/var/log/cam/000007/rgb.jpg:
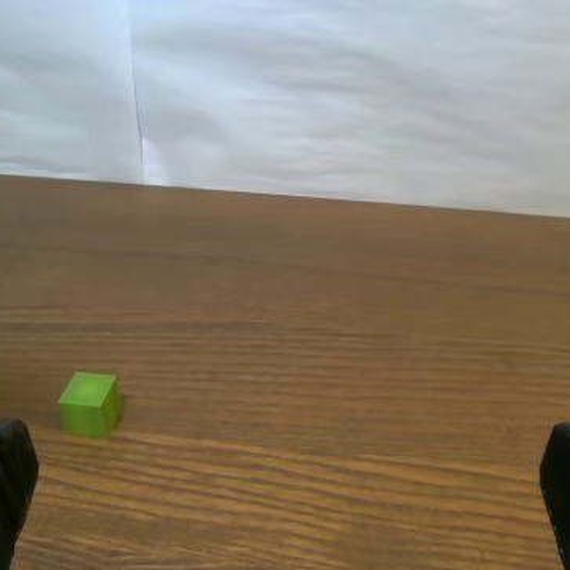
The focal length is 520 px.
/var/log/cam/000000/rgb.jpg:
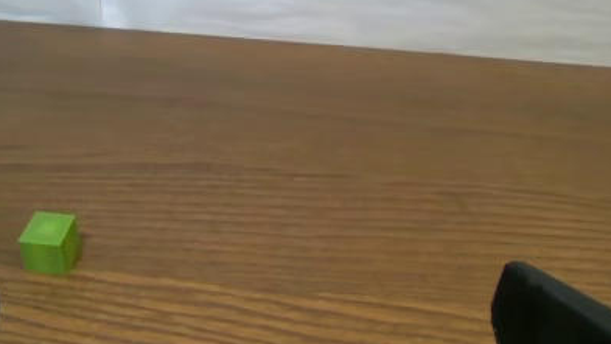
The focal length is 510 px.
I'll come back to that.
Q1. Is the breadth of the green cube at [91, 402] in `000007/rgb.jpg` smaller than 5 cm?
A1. Yes.

